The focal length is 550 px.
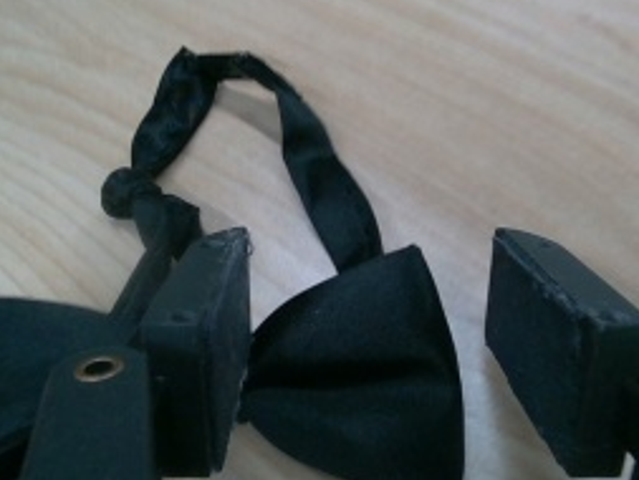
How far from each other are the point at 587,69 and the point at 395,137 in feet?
0.18

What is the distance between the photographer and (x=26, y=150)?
6.93 inches

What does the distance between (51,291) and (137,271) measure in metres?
0.05

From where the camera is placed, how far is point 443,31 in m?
0.16

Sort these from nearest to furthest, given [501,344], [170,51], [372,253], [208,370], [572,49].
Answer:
[208,370], [501,344], [372,253], [572,49], [170,51]

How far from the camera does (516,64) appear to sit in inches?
5.96

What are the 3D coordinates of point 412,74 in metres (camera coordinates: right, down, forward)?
(0.027, -0.047, 0.157)

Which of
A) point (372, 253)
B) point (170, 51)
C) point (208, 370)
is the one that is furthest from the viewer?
point (170, 51)

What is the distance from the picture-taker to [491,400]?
0.11 m

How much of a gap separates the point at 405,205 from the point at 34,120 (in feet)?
0.42

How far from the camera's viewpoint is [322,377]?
0.10 m

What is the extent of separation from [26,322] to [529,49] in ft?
0.46

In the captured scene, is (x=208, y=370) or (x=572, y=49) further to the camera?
(x=572, y=49)

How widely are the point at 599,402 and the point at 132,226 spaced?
0.12 meters

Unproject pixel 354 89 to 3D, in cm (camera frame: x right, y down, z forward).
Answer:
(1.0, -4.3, 15.9)

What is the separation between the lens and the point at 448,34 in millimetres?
163

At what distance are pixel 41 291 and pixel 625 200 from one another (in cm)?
14.6

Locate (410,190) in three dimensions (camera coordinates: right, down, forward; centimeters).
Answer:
(2.3, -1.2, 13.7)

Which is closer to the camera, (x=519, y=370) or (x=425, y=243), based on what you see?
(x=519, y=370)

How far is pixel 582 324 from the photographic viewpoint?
0.226 feet

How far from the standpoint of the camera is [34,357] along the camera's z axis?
0.09 m

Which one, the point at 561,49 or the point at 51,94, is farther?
the point at 51,94

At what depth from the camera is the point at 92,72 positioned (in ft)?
0.62
